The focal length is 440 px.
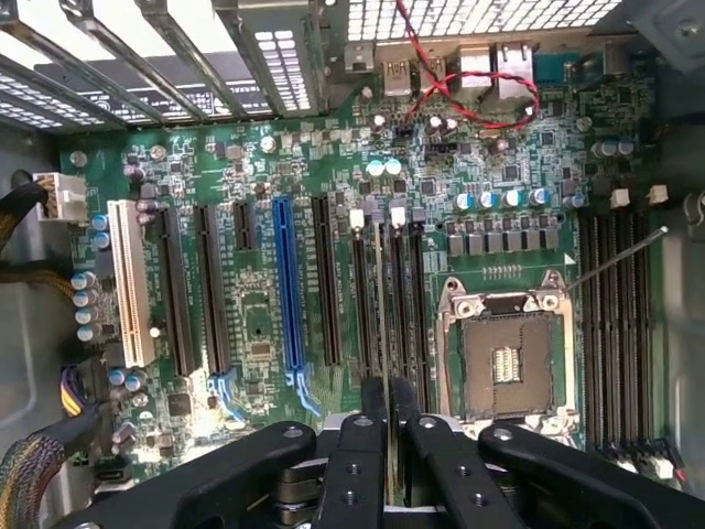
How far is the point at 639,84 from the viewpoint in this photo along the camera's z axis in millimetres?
236

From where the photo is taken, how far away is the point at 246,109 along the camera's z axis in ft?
0.714

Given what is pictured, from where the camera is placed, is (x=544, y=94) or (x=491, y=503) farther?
(x=544, y=94)

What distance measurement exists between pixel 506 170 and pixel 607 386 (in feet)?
0.440

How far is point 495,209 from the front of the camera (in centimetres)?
23.7

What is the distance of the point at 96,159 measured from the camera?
0.754ft

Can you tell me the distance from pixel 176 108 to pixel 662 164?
26.6 centimetres

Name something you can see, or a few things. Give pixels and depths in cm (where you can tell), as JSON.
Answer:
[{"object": "processor socket", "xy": [507, 353], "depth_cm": 24.2}, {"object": "ram", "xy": [382, 299]}]

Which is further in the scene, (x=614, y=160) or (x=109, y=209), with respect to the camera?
(x=614, y=160)

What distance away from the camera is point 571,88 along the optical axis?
0.770 ft

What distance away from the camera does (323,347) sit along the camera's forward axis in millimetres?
241

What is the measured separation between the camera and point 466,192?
9.32 inches

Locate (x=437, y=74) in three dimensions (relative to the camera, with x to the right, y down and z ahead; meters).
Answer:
(0.043, -0.098, 0.216)

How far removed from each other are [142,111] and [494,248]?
19.0 centimetres

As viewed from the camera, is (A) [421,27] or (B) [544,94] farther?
(B) [544,94]

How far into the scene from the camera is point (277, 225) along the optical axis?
0.742ft

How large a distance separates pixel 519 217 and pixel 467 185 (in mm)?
34

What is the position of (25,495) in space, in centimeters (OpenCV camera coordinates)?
(-12.2, 8.4, 16.1)
